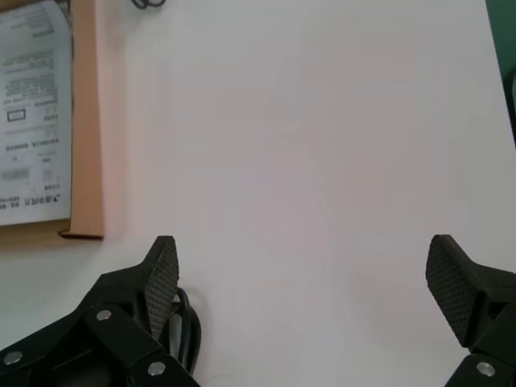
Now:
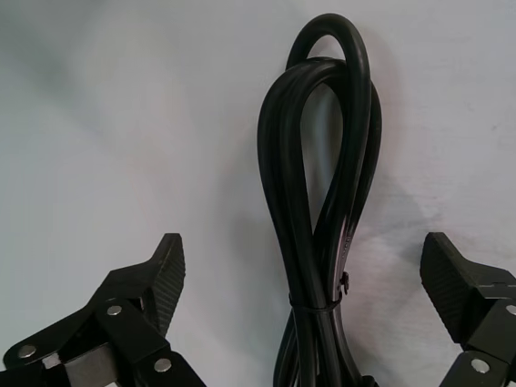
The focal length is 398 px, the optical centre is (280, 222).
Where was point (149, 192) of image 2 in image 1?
hidden
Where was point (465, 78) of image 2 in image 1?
[239, 303]
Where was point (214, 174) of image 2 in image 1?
hidden
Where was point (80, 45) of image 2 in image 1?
[66, 279]
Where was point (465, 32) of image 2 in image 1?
[237, 285]
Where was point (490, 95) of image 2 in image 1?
[249, 310]
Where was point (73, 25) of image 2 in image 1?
[64, 269]
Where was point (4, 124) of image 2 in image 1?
[10, 315]
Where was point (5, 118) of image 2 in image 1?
[12, 312]
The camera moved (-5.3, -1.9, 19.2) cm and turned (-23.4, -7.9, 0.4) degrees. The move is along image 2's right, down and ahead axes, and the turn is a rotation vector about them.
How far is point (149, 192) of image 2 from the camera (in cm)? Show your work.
Same point in image 1: hidden, so can't triangulate
Estimated depth ≈ 19.0 cm
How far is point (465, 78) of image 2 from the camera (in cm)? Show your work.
Same point in image 1: (239, 303)
Lens distortion: small
Without the rotation = (239, 303) rotated by (23.4, 7.9, -0.4) degrees = (295, 138)
Parallax in x = 295 - 465 = -170 px
Pixels from centre = 295 - 280 = 15 px
Depth = (focal length × move right - pixels from centre × move ahead) / parallax = (398 × (-5.3) - 15 × 19.2) / (-170) = (-2109.4 - 288) / (-170) = -2397.4 / (-170) = 14.1 cm
